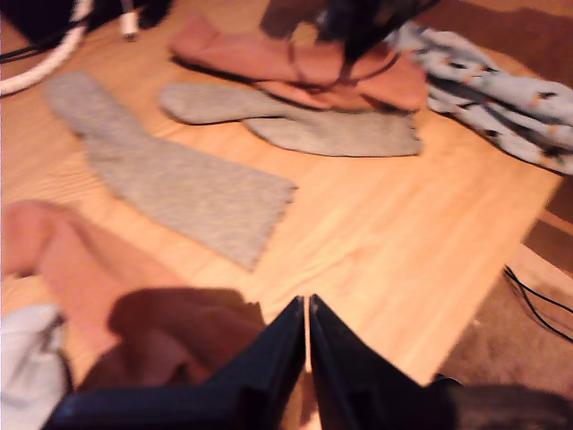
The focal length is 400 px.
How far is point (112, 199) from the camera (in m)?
0.329
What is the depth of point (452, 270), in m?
0.332
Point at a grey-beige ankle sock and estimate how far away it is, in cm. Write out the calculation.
Location: (219, 202)
Opposite edges: (62, 116), (272, 226)
Size in pixels = √((272 − 62)² + (226 − 116)²) = 237 px
Actual size ≈ 20.0 cm
Distance from the camera = focal length × actual size ÷ size in pixels = 400 × 20.0 ÷ 237 = 33.8 cm
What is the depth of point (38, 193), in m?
0.324
